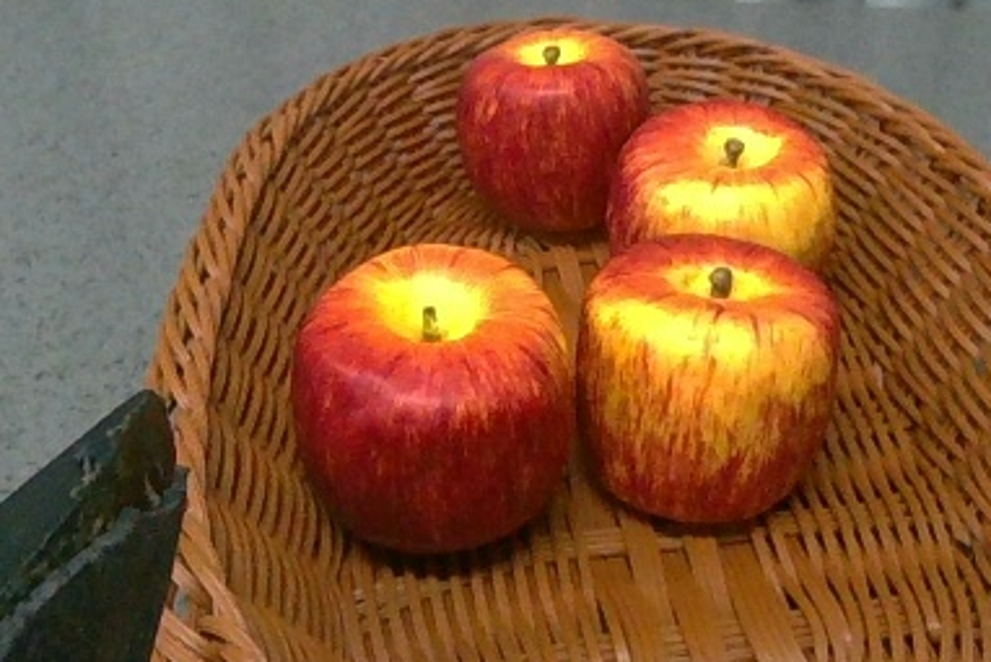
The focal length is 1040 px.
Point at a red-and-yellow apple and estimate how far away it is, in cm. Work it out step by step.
Pixel: (551, 105)
Edges: (504, 216), (582, 29)
Apparent size = √((582 − 504)² + (216 − 29)²) = 203 px
Actual size ≈ 7.3 cm
Depth = focal length × actual size / apparent size = 1040 × 7.3 / 203 = 37.4 cm
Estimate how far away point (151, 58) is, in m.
0.558
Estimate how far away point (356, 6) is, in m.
0.632
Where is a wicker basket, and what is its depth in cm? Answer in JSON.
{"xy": [878, 637], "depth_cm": 23.8}
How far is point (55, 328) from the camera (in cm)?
35.3
